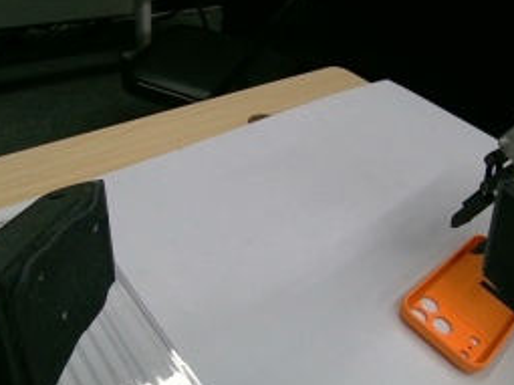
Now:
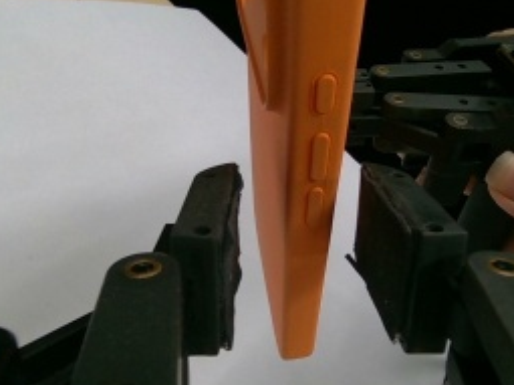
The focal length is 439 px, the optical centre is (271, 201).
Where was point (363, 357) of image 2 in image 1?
out of view
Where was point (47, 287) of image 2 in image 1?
[360, 316]
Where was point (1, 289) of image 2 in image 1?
[334, 319]
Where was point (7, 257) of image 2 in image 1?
[331, 298]
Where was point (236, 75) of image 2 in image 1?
[437, 127]
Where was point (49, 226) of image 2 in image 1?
[347, 275]
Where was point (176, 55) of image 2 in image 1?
[386, 124]
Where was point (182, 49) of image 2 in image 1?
[388, 117]
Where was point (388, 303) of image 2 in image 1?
on the gripper
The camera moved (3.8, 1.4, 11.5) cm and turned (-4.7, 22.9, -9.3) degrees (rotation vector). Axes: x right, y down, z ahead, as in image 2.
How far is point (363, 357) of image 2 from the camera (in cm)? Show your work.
Same point in image 1: out of view, so can't triangulate
Depth ~ 33.6 cm
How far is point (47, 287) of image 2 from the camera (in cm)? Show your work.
Same point in image 1: (360, 316)
Lens distortion: small
Corrected for the turn = (360, 316) rotated by (4.7, -22.9, 9.3) degrees = (166, 277)
Disparity in x = 166 - 47 = 119 px
Pixels from centre = 166 - 271 = -105 px
Depth = (focal length * move right - pixels from centre * move ahead) / disparity = (439 * 3.8 - (-105) * 11.5) / 119 = (1668.2 - (-1207.5)) / 119 = 2875.7 / 119 = 24.2 cm
